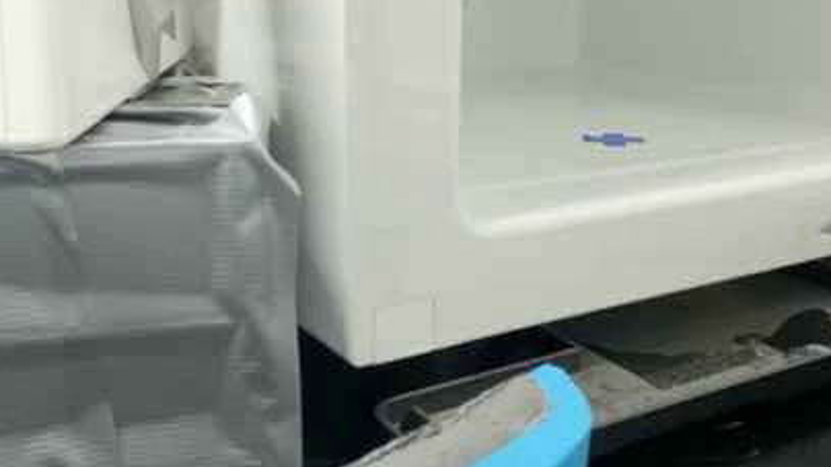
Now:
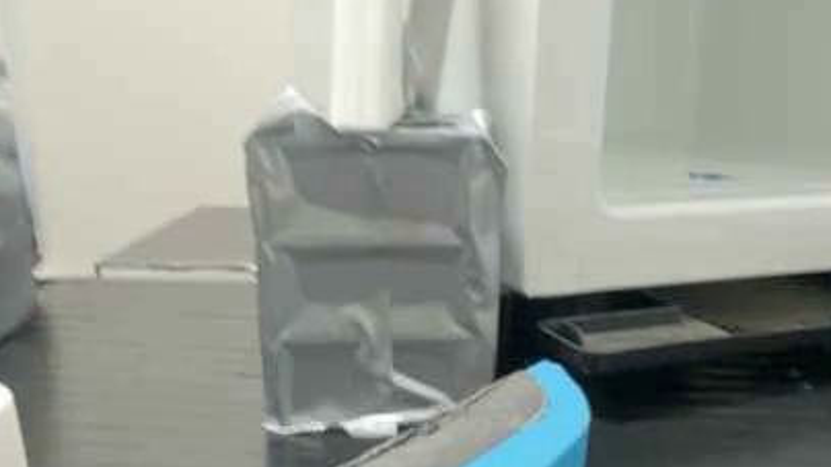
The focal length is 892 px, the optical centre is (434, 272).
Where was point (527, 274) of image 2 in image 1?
[354, 332]
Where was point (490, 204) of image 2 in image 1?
[273, 256]
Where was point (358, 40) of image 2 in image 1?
out of view
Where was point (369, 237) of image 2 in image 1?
[62, 324]
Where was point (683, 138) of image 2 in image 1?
[570, 66]
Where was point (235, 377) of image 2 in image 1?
out of view
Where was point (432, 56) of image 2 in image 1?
out of view
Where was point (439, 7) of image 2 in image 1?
out of view
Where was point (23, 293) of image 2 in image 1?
out of view
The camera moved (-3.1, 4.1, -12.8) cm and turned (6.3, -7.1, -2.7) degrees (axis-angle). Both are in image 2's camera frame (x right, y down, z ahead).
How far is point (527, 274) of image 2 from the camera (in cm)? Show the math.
In image 1: (354, 332)
Lens distortion: small
With the camera's turn undone = (354, 332) rotated by (-6.3, 7.1, 2.7) degrees = (459, 430)
Shift in y = 430 − 274 = 156 px
Pixels from centre = 430 − 272 = 158 px
Depth = (focal length × move down − pixels from centre × move ahead) ÷ shift = (892 × 4.1 − 158 × (-12.8)) ÷ 156 = (3657.2 − (-2022.4)) ÷ 156 = 5679.6 ÷ 156 = 36.4 cm
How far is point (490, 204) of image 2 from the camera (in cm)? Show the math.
In image 1: (273, 256)
Lens distortion: small
With the camera's turn undone = (273, 256) rotated by (-6.3, 7.1, 2.7) degrees = (384, 349)
Shift in y = 349 − 204 = 145 px
Pixels from centre = 349 − 272 = 77 px
Depth = (focal length × move down − pixels from centre × move ahead) ÷ shift = (892 × 4.1 − 77 × (-12.8)) ÷ 145 = (3657.2 − (-985.6)) ÷ 145 = 4642.8 ÷ 145 = 32.0 cm
